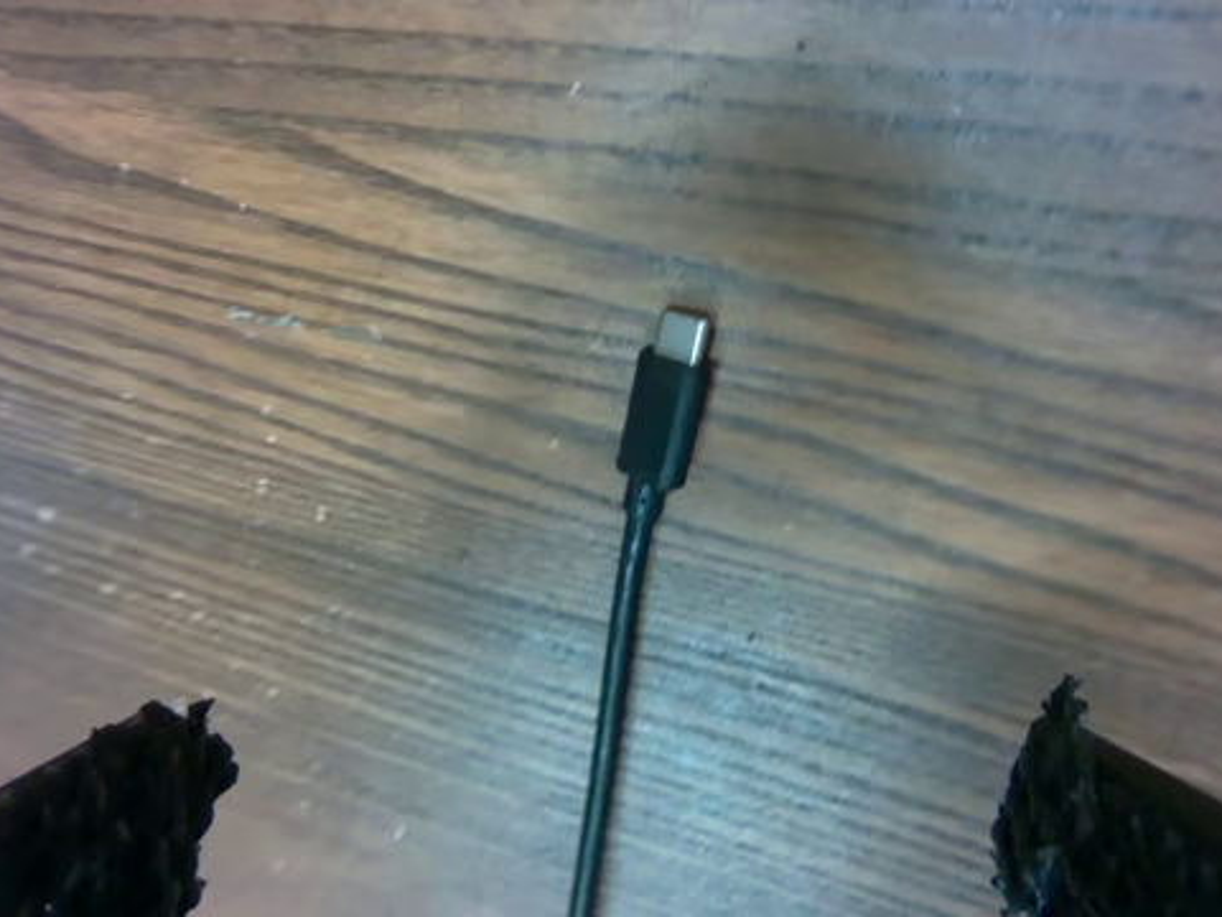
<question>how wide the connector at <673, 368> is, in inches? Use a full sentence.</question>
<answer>Side to side, the width of the connector at <673, 368> is about 0.4 in.</answer>
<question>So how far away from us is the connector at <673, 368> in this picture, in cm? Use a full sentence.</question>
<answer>Measured from the camera, the connector at <673, 368> is 13.0 cm away.</answer>
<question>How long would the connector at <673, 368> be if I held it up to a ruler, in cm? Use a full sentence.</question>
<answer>In the real world, the longest dimension of the connector at <673, 368> is about 2.8 cm.</answer>
